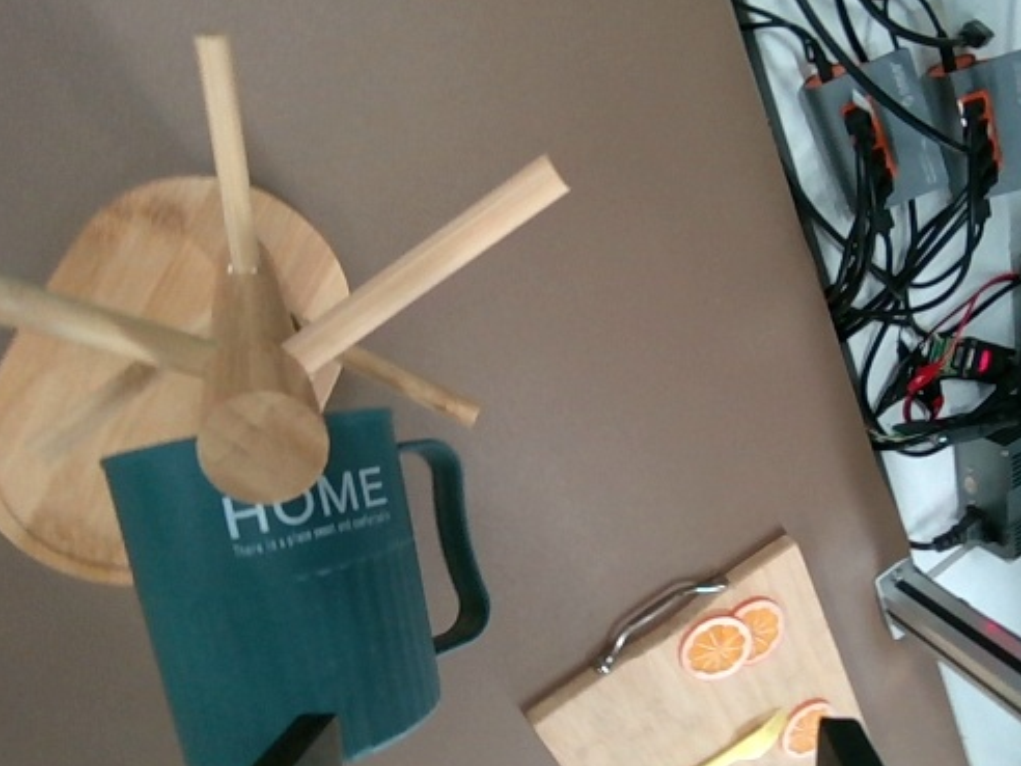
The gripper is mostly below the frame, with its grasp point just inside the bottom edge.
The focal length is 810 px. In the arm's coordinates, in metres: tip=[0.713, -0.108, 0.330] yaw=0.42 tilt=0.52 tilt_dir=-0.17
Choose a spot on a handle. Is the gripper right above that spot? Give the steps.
Handle: at (445, 466)
Where the gripper would land: (347, 382)
Error right in the picture ≈ 0.016 m
Error up in the picture ≈ 0.003 m
Picture right, in the arm's axes = (cos(yaw), sin(yaw)) = (cos(0.42), sin(0.42)) = (0.913, 0.408)
Picture up, in the arm's axes = (-sin(yaw), cos(yaw)) = (-0.408, 0.913)
Move = error right · picture right + error up · picture up = 0.016 · (0.913, 0.408) + 0.003 · (-0.408, 0.913) = (0.013, 0.009) m
Target = tip + move = (0.713, -0.108) + (0.013, 0.009) = (0.726, -0.099) m
Distance to move = √(0.013² + 0.009²) = 0.016 m
Lined up (within 0.02 m)? 0.016 < 0.02, so yes
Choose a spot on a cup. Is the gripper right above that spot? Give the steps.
Cup: at (283, 611)
Where the gripper would land: (347, 382)
Error right in the picture ≈ -0.050 m
Error up in the picture ≈ 0.005 m (measured parallel to the ground, though from here the point appears below the landing spot)
Picture right, in the arm's axes = (cos(yaw), sin(yaw)) = (cos(0.42), sin(0.42)) = (0.913, 0.408)
Picture up, in the arm's axes = (-sin(yaw), cos(yaw)) = (-0.408, 0.913)
Move = error right · picture right + error up · picture up = -0.050 · (0.913, 0.408) + 0.005 · (-0.408, 0.913) = (-0.048, -0.016) m
Target = tip + move = (0.713, -0.108) + (-0.048, -0.016) = (0.665, -0.124) m
Distance to move = √((-0.048)² + (-0.016)²) = 0.051 m
Lined up (within 0.02 m)? 0.051 ≥ 0.02, so no
